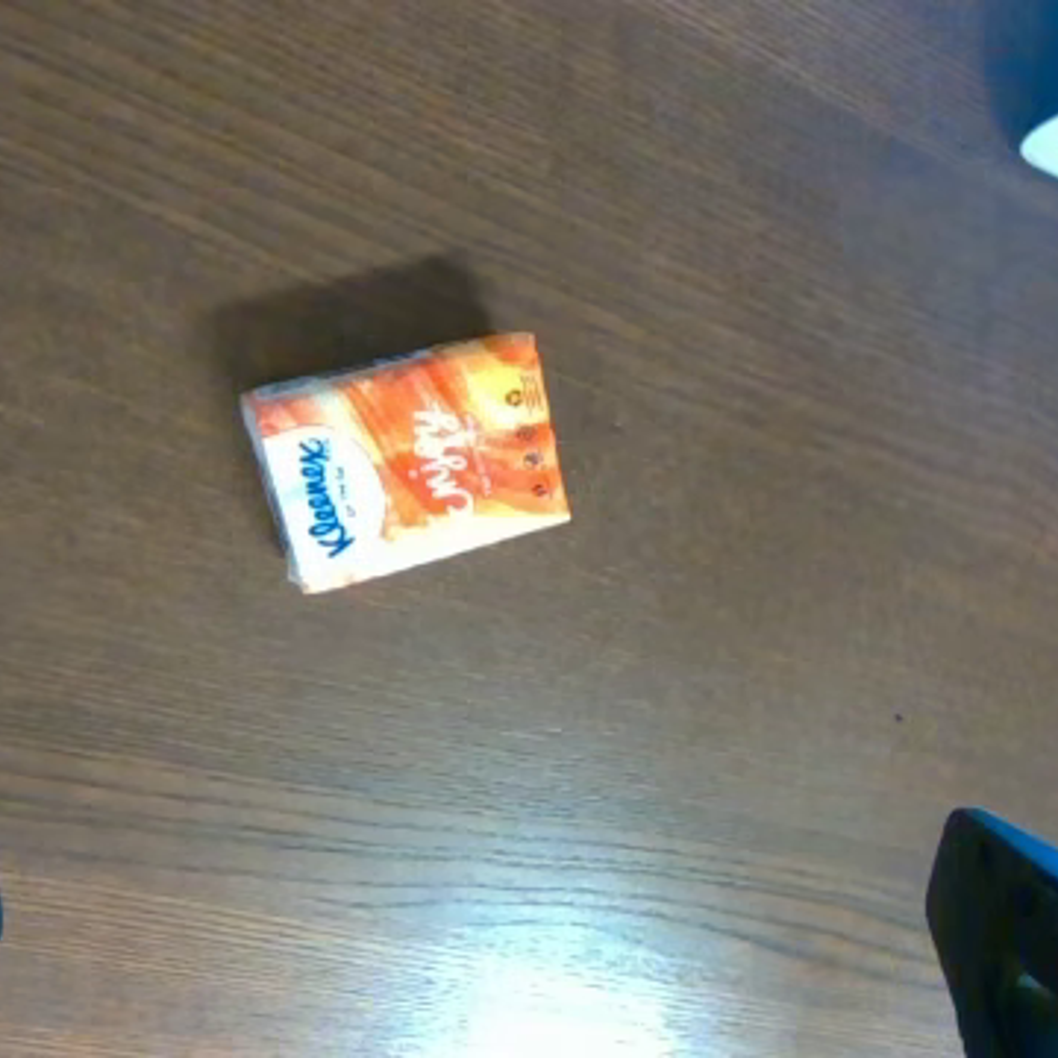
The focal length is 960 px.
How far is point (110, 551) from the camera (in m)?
0.253
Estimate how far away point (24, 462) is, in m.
0.245
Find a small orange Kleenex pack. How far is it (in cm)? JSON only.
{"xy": [404, 442], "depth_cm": 24.0}
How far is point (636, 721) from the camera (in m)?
0.304
